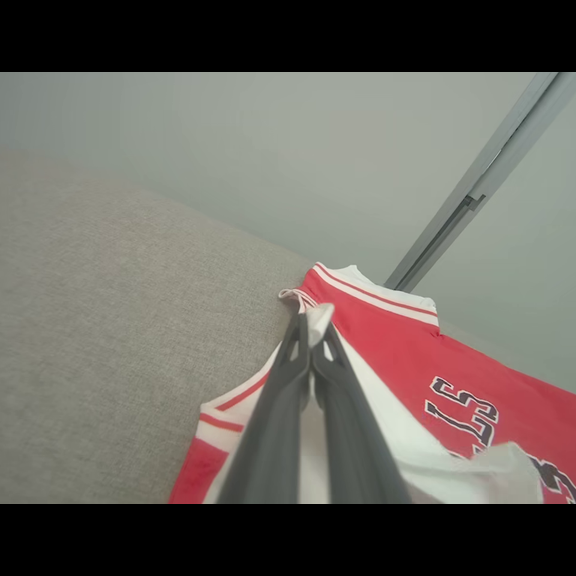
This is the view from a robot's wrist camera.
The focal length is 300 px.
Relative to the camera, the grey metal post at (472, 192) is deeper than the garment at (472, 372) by 26 cm.
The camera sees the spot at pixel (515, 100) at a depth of 45 cm.
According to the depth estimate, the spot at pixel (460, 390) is 25 cm from the camera.
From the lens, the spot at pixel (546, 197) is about 52 cm away.
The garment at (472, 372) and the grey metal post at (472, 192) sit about 42 cm from each other.
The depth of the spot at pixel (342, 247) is 64 cm.
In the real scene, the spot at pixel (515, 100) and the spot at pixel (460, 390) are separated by 51 cm, point to point.
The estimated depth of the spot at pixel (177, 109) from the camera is 54 cm.
